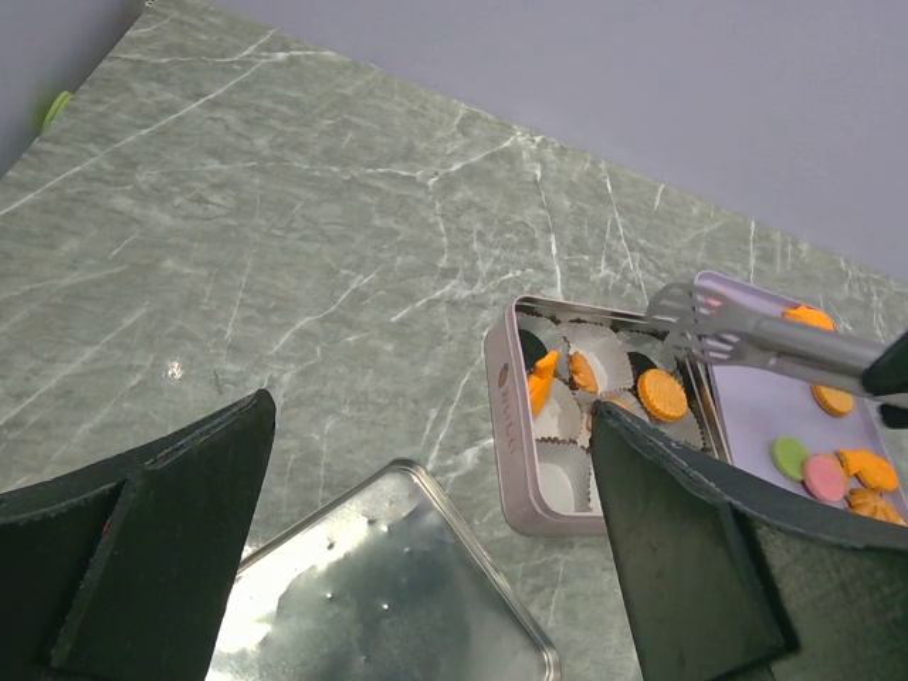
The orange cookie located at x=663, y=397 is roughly 47 millimetres across.
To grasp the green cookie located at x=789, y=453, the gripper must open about 35 millimetres.
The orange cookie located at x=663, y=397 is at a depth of 474 millimetres.
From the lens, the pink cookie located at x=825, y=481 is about 527 millimetres away.
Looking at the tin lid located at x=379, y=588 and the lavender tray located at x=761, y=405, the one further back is the lavender tray.
